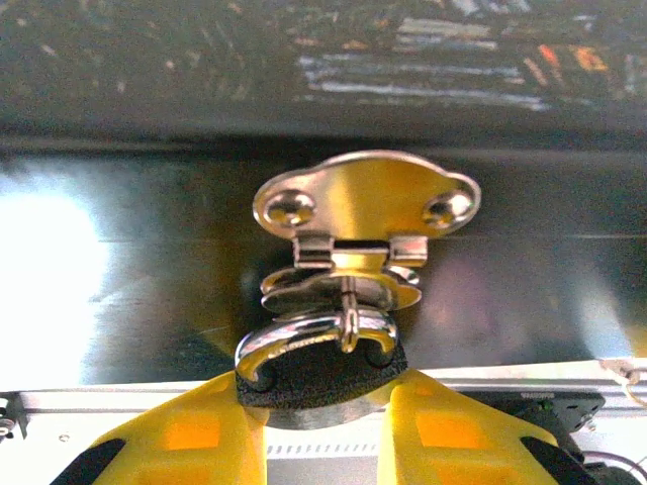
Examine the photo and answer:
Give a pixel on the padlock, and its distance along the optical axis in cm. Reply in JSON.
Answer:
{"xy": [318, 377], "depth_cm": 7.1}

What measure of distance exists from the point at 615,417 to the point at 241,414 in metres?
0.631

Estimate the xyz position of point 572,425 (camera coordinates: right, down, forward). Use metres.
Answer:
(0.314, 0.224, 0.483)

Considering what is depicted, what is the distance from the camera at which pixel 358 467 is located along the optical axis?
0.481 metres

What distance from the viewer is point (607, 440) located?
54.8 cm

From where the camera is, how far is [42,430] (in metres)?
0.356

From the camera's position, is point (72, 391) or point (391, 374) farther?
point (72, 391)

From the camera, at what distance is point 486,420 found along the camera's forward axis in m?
0.067

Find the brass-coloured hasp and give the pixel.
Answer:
(364,207)

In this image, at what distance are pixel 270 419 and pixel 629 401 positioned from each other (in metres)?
0.606

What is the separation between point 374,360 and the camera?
0.073m

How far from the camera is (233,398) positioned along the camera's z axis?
0.254ft

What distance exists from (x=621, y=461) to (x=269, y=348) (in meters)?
0.763

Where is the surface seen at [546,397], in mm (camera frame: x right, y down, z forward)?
(260, 175, 447)

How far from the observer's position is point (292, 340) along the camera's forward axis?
63 mm

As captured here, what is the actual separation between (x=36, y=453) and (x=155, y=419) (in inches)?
16.83

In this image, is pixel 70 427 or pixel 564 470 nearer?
pixel 564 470

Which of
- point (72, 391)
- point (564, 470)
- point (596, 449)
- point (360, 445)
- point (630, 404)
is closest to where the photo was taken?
point (564, 470)

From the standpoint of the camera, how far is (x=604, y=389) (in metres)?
0.471
